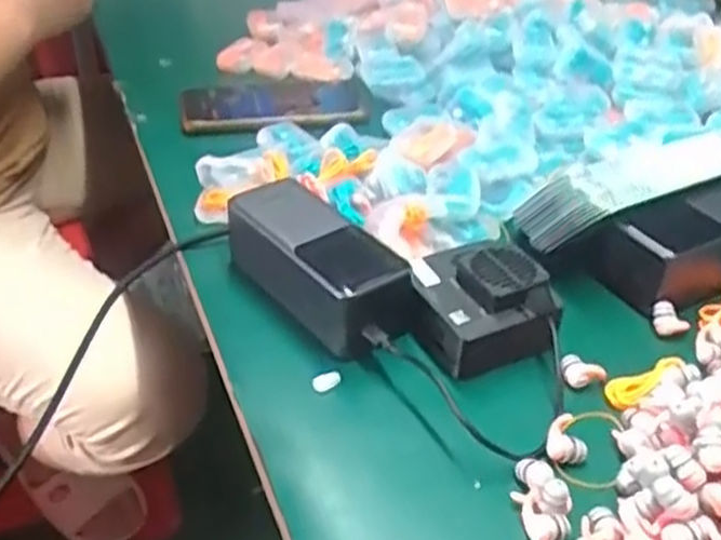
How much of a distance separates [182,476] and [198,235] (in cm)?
57.5

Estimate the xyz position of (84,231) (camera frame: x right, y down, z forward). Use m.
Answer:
(-0.347, -0.048, 1.026)

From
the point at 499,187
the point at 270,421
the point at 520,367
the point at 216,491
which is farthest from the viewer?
the point at 216,491

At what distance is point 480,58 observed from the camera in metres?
0.737

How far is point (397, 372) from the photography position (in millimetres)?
467

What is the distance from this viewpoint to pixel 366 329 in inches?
18.44

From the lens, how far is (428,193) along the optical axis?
56.4 centimetres

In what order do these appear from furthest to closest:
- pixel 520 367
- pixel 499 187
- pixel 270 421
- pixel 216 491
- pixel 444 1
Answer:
pixel 216 491
pixel 444 1
pixel 499 187
pixel 520 367
pixel 270 421

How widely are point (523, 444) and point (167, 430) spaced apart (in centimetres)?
40.3

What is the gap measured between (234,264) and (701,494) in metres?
0.309

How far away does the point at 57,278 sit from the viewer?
2.512 ft

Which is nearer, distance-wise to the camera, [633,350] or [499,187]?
[633,350]

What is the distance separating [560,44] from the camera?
2.456 feet

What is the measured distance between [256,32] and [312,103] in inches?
6.24

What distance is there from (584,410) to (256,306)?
0.674ft

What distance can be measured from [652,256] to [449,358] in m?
0.143

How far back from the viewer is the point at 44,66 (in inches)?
39.10

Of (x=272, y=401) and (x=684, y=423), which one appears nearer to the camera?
(x=684, y=423)

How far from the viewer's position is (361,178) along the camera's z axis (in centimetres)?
57.9

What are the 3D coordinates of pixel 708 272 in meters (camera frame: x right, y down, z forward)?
(0.215, 0.002, 0.524)

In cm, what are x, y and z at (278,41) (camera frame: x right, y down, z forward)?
(-7.9, -22.1, 79.6)

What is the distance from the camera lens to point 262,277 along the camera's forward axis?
523 mm

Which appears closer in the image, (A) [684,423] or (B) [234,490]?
(A) [684,423]
